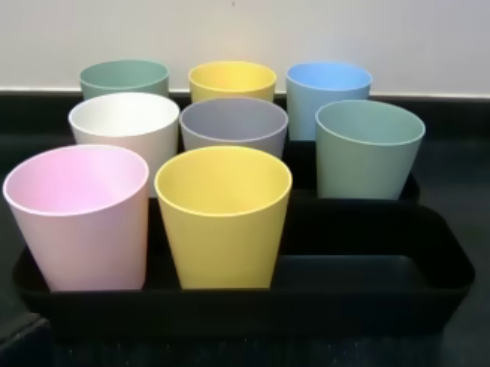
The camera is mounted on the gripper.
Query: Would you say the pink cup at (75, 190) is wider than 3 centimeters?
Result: Yes.
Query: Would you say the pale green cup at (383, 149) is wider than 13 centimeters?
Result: No.
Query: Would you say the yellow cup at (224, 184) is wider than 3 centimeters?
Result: Yes.
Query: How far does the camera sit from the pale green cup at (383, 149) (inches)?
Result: Estimated at 12.0 inches.
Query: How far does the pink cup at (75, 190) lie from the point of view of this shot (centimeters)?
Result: The pink cup at (75, 190) sits about 27.7 centimeters away.
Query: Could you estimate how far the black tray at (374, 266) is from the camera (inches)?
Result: Close to 13.3 inches.
